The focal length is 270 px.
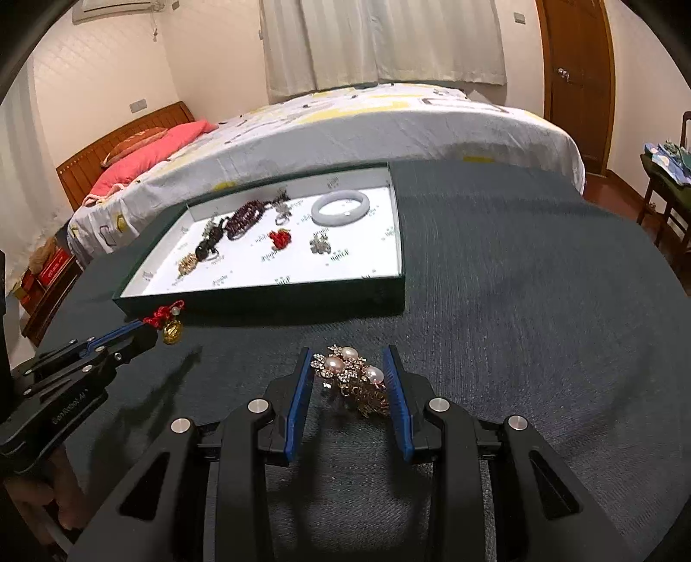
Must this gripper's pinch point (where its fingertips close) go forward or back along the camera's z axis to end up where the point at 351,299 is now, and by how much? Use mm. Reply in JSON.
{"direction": "forward", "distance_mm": 51}

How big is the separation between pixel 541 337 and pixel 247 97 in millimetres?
2231

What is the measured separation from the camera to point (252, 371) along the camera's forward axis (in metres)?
0.173

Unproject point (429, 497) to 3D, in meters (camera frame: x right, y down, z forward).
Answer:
(0.041, 0.105, 0.099)

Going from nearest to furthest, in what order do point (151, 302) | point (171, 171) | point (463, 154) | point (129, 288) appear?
point (151, 302) < point (129, 288) < point (463, 154) < point (171, 171)

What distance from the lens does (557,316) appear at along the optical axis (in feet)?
0.497

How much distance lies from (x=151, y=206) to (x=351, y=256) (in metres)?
0.755

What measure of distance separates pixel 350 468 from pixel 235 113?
7.547 ft

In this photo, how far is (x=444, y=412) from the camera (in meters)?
0.073

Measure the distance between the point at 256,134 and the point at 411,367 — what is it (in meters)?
0.662

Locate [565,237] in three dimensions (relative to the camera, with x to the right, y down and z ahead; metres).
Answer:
(0.226, -0.055, 0.203)

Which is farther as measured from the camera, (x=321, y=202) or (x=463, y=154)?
(x=463, y=154)

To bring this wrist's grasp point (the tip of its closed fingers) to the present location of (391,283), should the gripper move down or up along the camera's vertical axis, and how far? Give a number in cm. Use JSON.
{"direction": "up", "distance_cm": 4.1}

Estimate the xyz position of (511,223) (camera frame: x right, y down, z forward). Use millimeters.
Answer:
(166, -68, 230)

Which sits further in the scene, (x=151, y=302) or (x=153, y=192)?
(x=153, y=192)

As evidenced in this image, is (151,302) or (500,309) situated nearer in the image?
(500,309)

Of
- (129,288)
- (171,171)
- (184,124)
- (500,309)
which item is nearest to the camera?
(500,309)

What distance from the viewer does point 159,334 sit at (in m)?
0.213

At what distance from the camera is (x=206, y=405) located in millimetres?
157

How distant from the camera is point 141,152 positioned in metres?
0.915

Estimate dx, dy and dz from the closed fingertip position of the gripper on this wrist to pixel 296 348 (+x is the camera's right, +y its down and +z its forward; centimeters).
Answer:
(-3.8, 0.4, 5.1)

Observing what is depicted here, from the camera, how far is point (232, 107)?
1.581 m

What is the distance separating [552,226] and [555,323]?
133mm

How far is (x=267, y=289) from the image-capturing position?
17.8 centimetres

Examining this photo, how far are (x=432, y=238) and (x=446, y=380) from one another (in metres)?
0.136

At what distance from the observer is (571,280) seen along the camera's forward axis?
16.8 centimetres

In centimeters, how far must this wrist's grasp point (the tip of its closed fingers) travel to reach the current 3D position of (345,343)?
4.6
